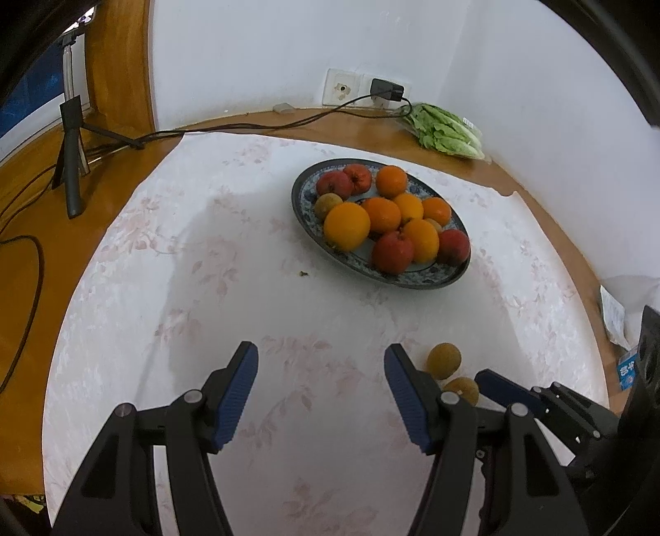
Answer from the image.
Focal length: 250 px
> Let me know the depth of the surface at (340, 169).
0.252 metres
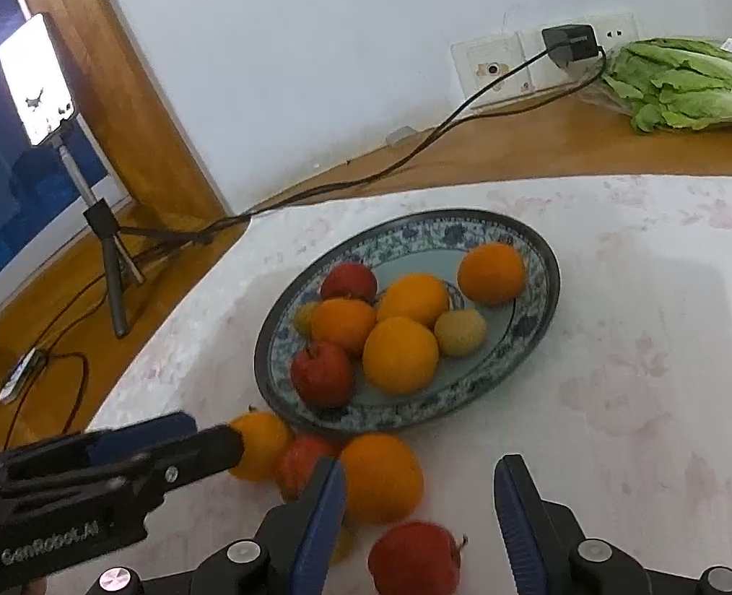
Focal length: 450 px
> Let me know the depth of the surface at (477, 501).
0.155 metres
